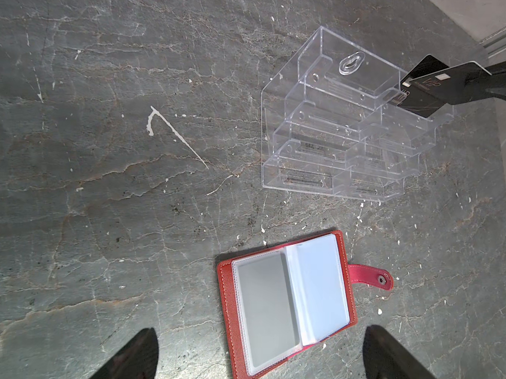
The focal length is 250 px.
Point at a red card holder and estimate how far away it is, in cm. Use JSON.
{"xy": [227, 322], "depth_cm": 22.1}
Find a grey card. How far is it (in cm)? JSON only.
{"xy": [267, 309], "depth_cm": 23.8}
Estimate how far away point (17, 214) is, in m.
0.171
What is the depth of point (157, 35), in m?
0.233
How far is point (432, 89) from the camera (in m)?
0.258
